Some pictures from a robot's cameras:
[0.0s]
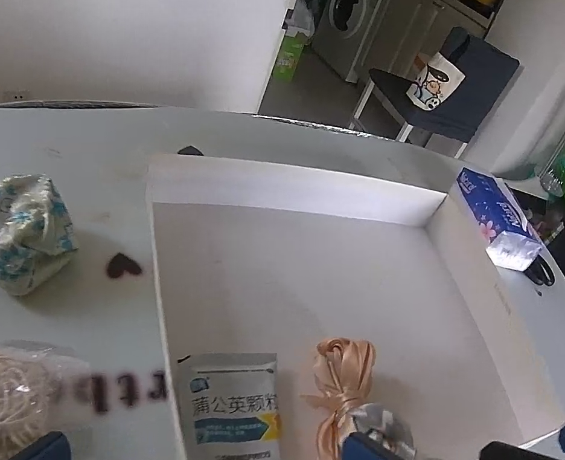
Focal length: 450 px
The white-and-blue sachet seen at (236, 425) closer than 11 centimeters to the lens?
no
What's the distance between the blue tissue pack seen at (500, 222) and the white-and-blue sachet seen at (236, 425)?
39.6 centimeters
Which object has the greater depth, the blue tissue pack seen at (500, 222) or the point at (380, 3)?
the point at (380, 3)
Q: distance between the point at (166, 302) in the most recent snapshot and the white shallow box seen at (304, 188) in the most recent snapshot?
17.9 centimeters
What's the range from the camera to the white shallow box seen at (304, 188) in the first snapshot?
42.9 centimeters
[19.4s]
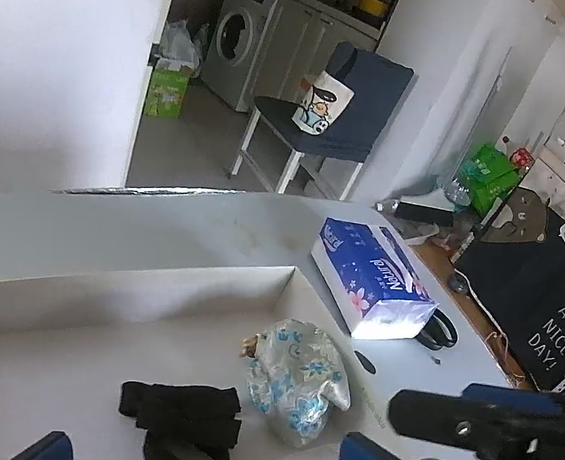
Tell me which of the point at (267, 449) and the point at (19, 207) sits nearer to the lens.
the point at (267, 449)
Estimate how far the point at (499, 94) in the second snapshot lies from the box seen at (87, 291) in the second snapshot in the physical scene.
195.3 centimeters
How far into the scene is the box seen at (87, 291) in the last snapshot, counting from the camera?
29.1 centimeters
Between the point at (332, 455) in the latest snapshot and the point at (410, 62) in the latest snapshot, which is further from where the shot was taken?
the point at (410, 62) in the latest snapshot
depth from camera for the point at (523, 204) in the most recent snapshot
148.6 centimeters
